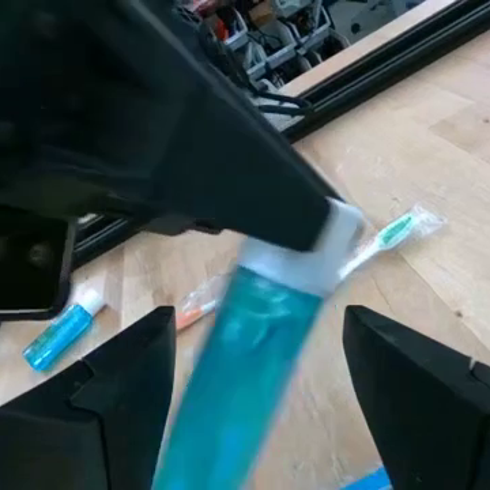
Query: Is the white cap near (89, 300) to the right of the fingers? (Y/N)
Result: N
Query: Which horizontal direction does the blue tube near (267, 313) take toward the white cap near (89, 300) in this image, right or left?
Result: left
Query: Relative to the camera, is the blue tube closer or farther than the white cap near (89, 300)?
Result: closer
